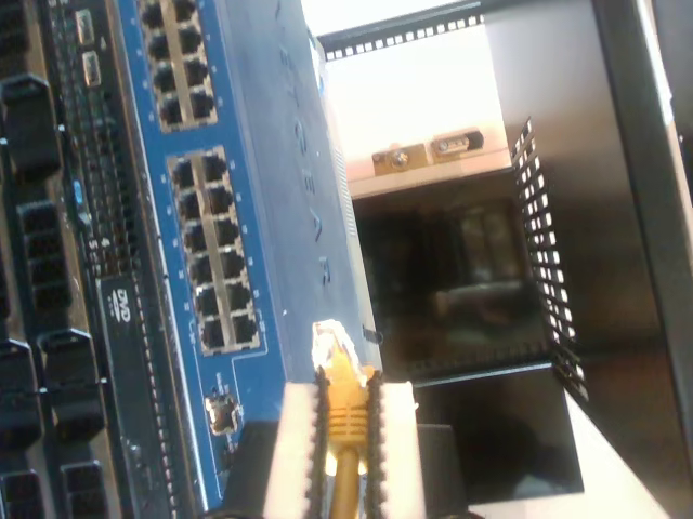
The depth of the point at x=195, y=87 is 284 mm.
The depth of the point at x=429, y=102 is 913 mm.
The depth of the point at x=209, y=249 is 283 mm.
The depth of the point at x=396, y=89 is 926 mm.
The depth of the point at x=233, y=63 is 289 mm.
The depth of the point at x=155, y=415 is 273 mm.
